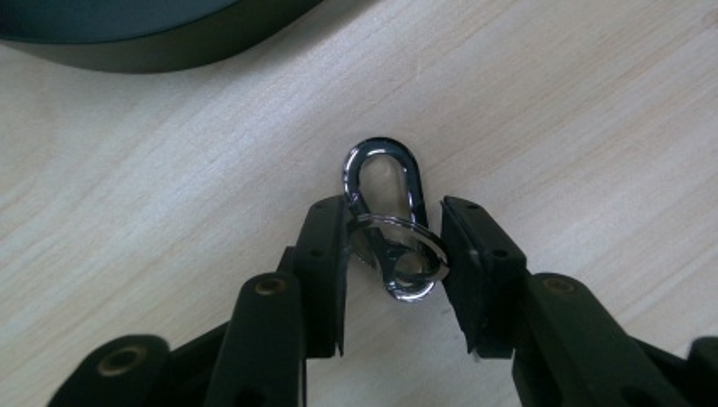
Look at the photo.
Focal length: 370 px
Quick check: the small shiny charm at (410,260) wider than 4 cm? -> No.
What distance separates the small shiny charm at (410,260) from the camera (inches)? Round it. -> 4 in.
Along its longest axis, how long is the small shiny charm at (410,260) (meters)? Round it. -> 0.05 m.
